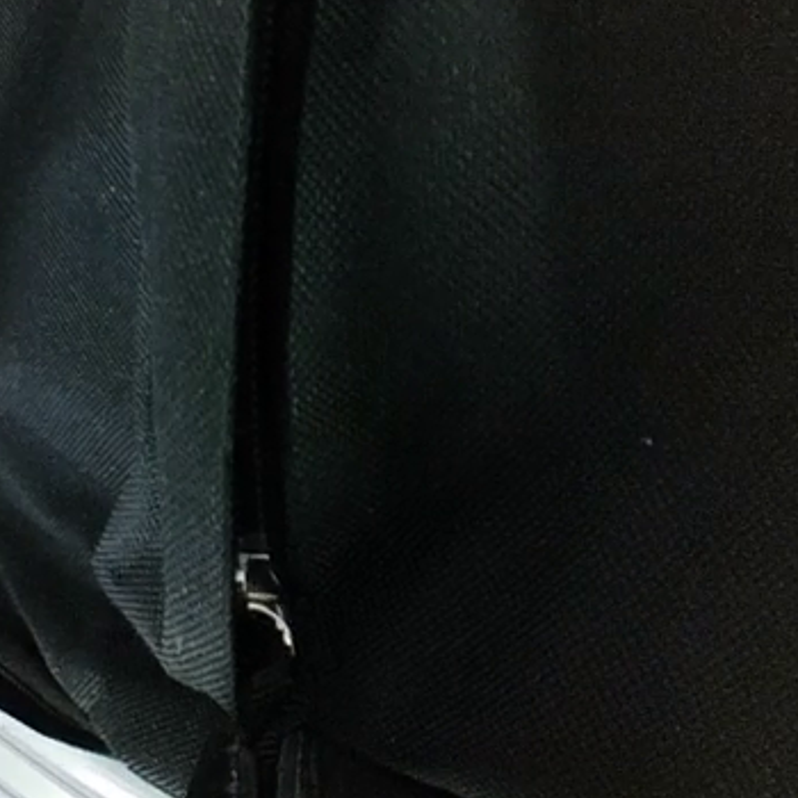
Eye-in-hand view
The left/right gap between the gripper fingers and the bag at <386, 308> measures 0.4 inches to the right.
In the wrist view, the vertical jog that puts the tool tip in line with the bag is 1.7 inches up.
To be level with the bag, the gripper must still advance 1.9 inches.
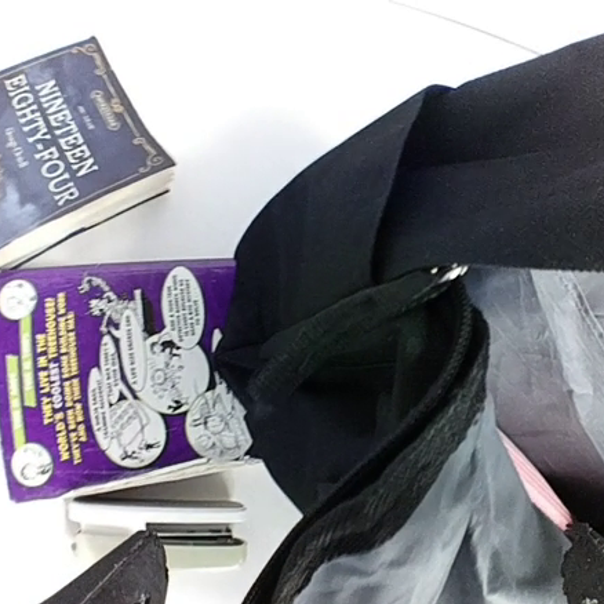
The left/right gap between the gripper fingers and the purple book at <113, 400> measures 5.6 inches to the left.
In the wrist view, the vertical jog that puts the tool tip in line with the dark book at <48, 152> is 3.3 inches up.
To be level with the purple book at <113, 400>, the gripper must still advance 5.0 inches.
